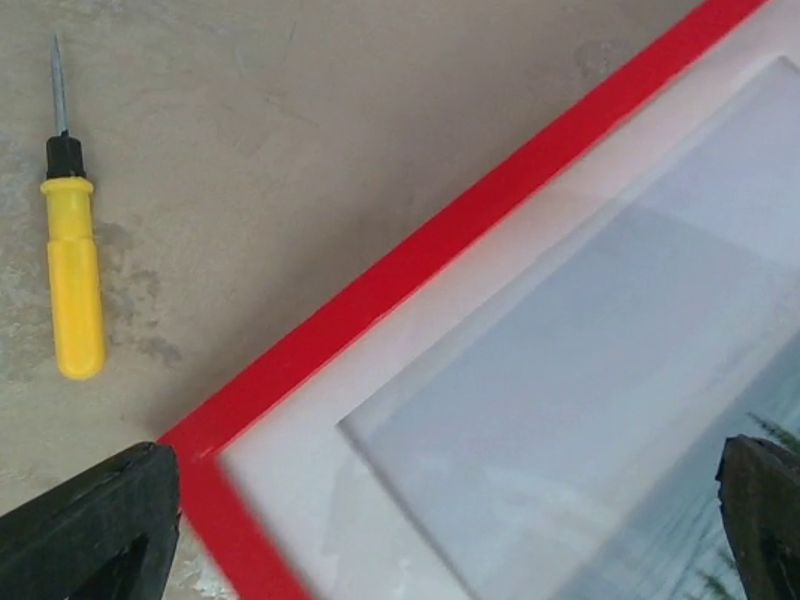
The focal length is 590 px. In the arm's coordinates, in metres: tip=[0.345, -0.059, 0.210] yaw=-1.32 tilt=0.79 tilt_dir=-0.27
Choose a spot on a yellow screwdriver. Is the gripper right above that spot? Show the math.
Yellow screwdriver: pixel (72, 300)
Going straight down, the gripper lands at: (267, 426)
Gap right in the image ~ -0.079 m
Gap up in the image ~ 0.050 m
Image right, in the arm's axes = (cos(yaw), sin(yaw)) = (cos(-1.32), sin(-1.32)) = (0.248, -0.969)
Image up, in the arm's axes = (-sin(yaw), cos(yaw)) = (0.969, 0.248)
Move = gap right * image right + gap up * image up = -0.079 * (0.248, -0.969) + 0.050 * (0.969, 0.248) = (0.029, 0.089) m
Goal = tip + move = (0.345, -0.059) + (0.029, 0.089) = (0.374, 0.030) m
Distance to move = sqrt(0.029**2 + 0.089**2) = 0.094 m
Lined up (within 0.02 m)? 0.094 >= 0.02, so no
